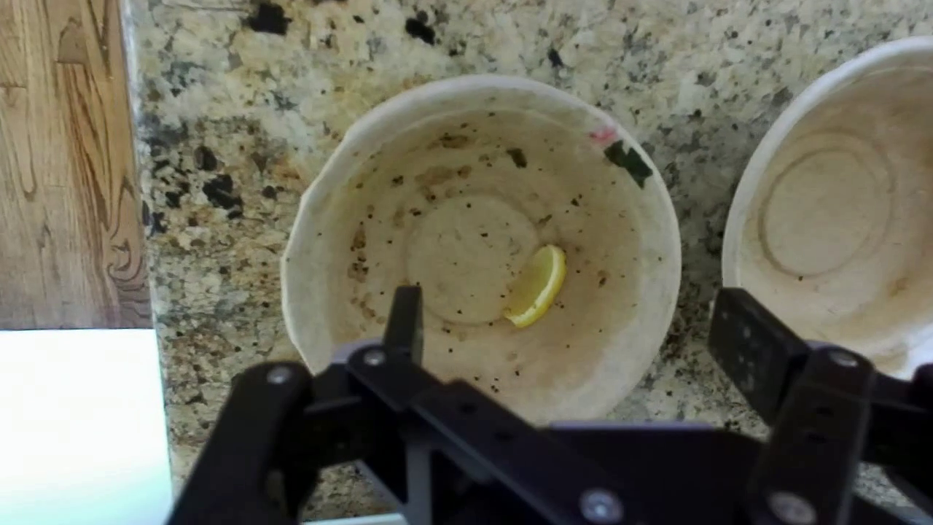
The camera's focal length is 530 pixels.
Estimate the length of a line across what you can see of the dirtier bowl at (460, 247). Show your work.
Physical size: about 19.7 cm
Edge pixels: (302, 198), (678, 285)
Size in the image = sqrt((678 - 302)^2 + (285 - 198)^2) = 386 px
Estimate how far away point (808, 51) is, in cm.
32.7
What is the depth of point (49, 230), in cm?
113.2
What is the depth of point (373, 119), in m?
0.24
